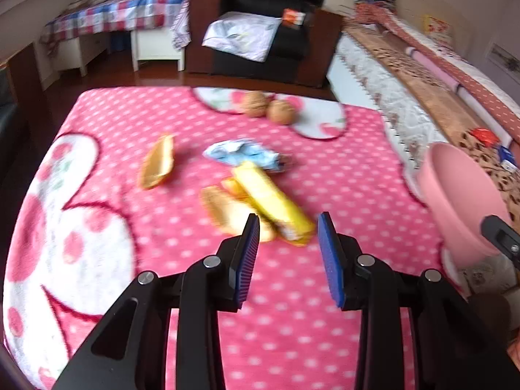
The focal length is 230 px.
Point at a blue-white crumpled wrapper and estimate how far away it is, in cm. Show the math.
Position in the image: (243, 152)
Endpoints: (207, 148), (281, 158)
Size in pixels = sqrt((281 - 207)^2 + (158 - 148)^2) = 75 px
Actual size ≈ 7.8 cm
Depth = focal length * actual size / size in pixels = 230 * 7.8 / 75 = 23.9 cm
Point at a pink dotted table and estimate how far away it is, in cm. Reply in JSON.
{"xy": [329, 324], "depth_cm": 14.7}
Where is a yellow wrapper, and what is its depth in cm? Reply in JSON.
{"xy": [272, 198], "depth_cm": 19.7}
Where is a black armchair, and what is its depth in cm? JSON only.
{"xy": [288, 44], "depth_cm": 118.9}
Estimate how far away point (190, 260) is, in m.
0.16
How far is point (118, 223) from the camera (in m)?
0.16
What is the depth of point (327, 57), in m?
1.30
